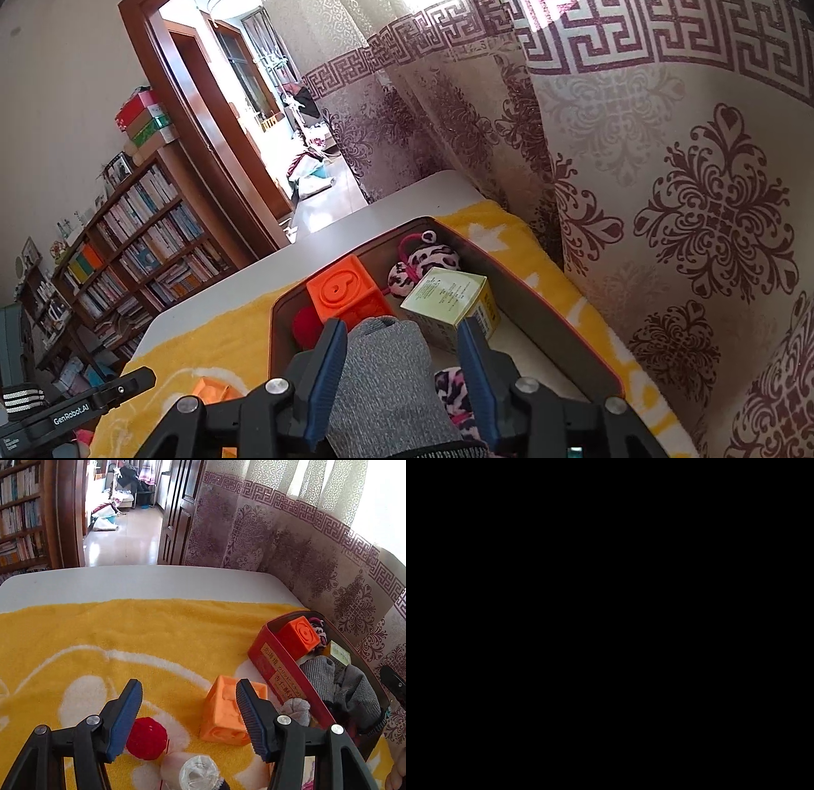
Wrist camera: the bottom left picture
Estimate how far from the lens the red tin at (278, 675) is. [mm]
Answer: 229 mm.
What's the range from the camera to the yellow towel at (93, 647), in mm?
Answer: 224 mm.
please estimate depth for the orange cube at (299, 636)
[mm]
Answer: 247 mm.
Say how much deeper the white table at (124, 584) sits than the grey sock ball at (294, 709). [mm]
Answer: 175 mm.
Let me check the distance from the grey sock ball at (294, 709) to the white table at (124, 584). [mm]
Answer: 356 mm.
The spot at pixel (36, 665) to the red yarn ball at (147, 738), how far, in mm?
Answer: 185 mm.
